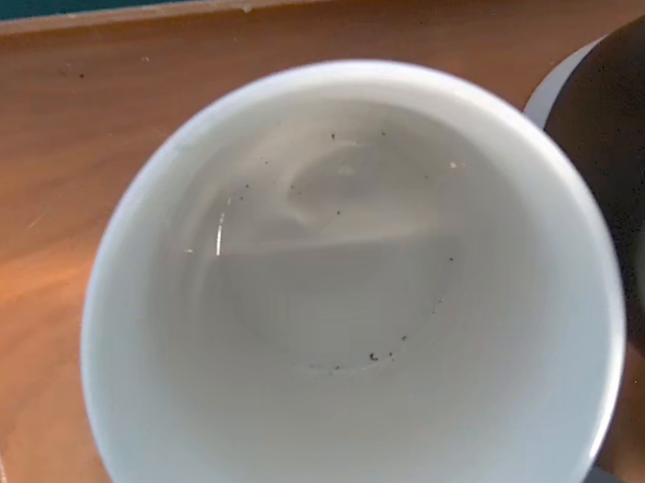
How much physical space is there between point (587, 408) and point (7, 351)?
0.157 metres

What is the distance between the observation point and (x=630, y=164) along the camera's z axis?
9.5cm

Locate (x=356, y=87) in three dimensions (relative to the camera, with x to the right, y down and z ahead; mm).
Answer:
(5, -20, 87)

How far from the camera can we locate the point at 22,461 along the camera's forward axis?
0.193 meters

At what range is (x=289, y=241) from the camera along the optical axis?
176 mm

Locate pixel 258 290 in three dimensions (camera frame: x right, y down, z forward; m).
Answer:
(-0.017, 0.013, 0.179)

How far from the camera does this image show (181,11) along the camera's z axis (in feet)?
0.534

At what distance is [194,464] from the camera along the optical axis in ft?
0.385

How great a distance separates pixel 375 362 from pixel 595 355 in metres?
0.092

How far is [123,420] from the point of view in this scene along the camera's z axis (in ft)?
0.335

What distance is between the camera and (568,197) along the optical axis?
0.091 metres

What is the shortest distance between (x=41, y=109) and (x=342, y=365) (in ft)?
0.341

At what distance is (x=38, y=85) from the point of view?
0.171 metres

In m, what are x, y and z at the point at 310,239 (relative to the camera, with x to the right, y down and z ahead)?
(-0.002, 0.000, 0.176)

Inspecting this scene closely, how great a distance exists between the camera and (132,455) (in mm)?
102

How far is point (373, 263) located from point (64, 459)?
0.104 metres
